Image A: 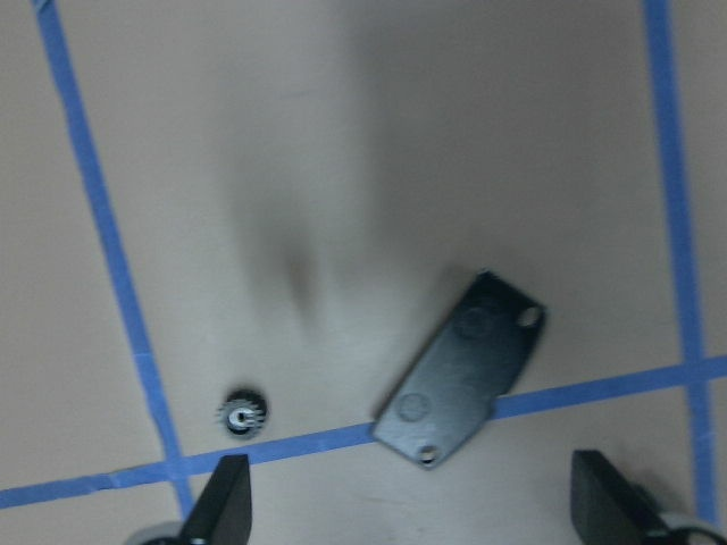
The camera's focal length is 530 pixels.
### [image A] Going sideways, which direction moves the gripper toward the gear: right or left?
Left.

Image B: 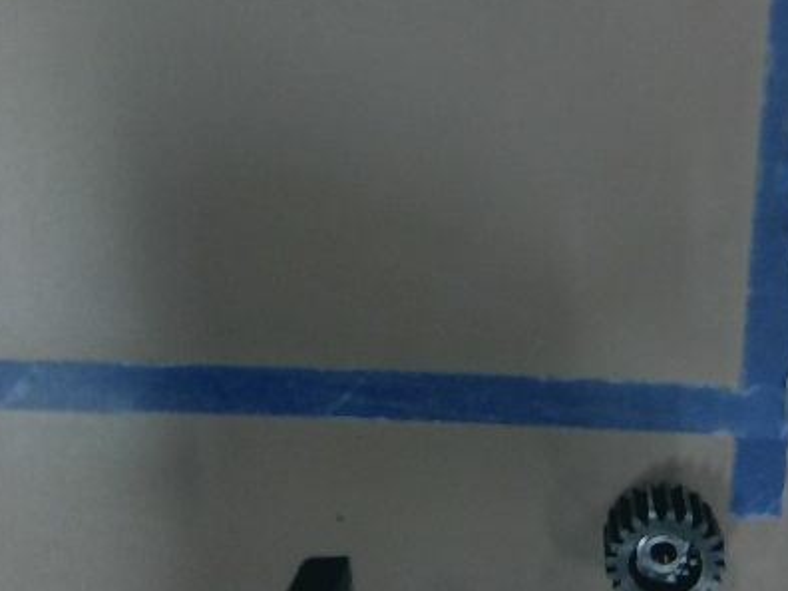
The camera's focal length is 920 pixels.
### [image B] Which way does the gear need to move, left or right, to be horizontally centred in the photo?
Left.

